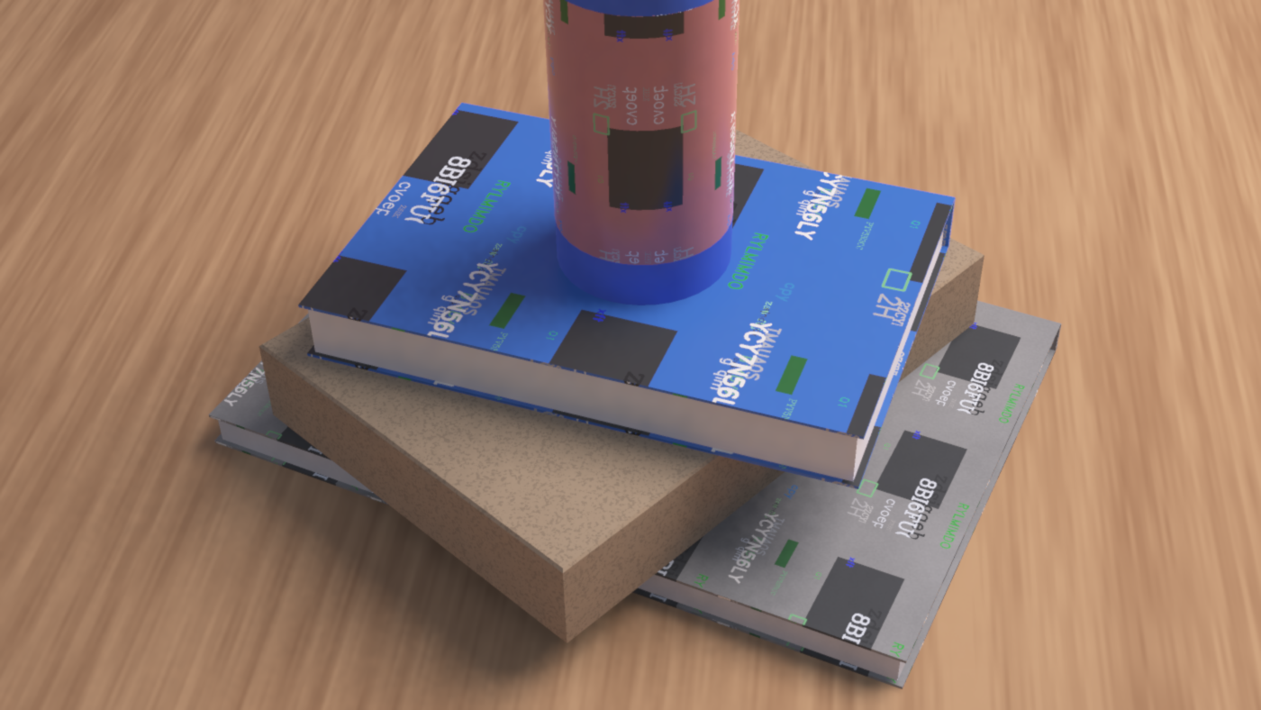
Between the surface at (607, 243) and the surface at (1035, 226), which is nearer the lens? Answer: The surface at (607, 243).
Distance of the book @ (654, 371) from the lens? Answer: 47.7 centimetres.
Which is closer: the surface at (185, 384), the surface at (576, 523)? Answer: The surface at (576, 523).
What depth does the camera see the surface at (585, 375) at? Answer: 48.1 centimetres.
